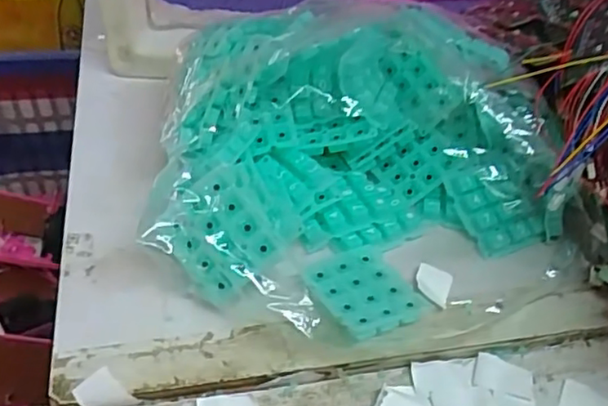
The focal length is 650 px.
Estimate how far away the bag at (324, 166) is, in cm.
38.1
